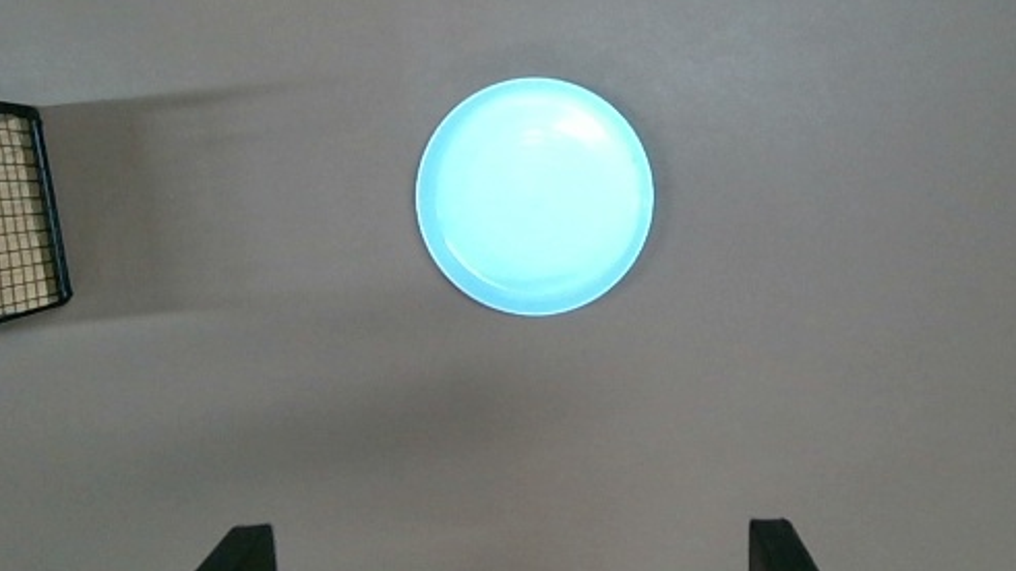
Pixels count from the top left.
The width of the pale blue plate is 18.5 cm.
